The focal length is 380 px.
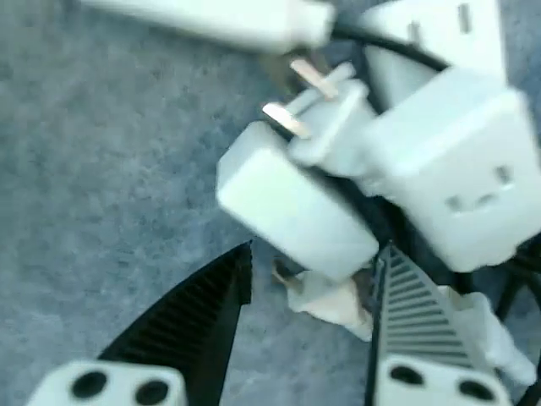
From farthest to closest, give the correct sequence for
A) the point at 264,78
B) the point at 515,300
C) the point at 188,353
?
the point at 515,300
the point at 264,78
the point at 188,353

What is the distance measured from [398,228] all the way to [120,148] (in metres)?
0.10

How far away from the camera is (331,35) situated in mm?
100

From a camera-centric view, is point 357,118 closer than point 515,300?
Yes

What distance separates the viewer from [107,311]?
15.7cm

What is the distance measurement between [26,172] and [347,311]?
4.92 inches

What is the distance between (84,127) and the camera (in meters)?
0.13

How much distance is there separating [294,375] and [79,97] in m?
0.14

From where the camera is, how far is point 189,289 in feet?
0.34

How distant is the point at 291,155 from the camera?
0.355ft

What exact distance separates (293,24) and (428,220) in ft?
0.19

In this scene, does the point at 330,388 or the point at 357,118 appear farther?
the point at 330,388

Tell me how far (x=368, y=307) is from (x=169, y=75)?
11.0cm

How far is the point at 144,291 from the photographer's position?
15.2 centimetres

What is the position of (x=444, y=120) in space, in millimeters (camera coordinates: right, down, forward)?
(38, -18, 83)

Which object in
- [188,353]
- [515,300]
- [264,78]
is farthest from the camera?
[515,300]

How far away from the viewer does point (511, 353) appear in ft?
0.41

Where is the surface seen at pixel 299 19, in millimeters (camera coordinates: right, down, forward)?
(7, -43, 90)

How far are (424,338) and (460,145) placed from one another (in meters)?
0.04

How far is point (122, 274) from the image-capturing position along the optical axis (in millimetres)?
150

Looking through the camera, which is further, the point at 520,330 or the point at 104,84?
the point at 520,330

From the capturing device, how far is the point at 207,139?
0.13 m

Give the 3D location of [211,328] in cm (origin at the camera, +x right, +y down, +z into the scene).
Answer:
(-1.4, 3.1, 9.6)
